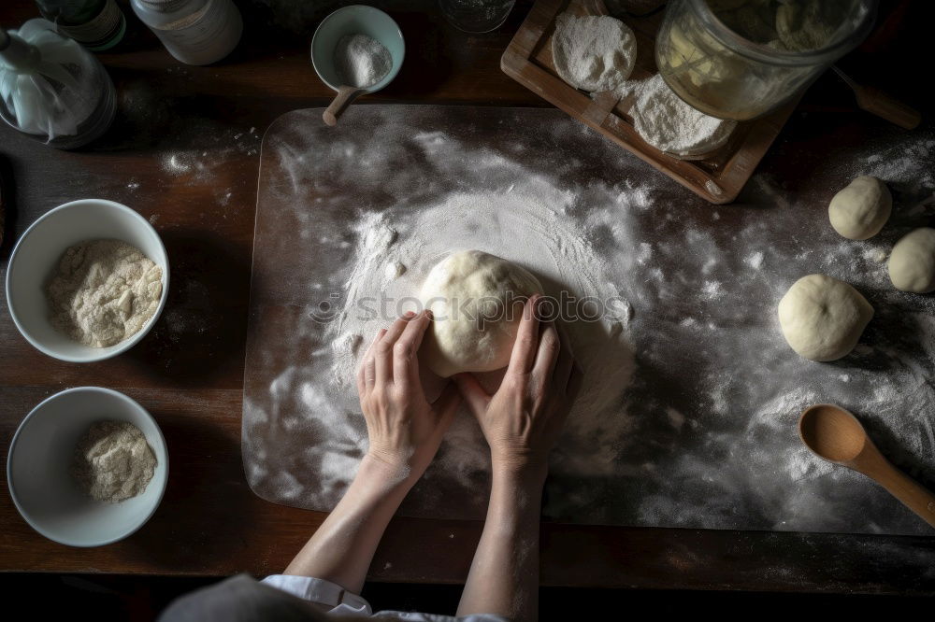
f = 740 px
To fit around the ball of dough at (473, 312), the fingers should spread 12.1 cm.
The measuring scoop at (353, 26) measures 9.1 cm across.
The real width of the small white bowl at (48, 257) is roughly 15.4 cm.
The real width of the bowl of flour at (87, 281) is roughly 15.9 cm.
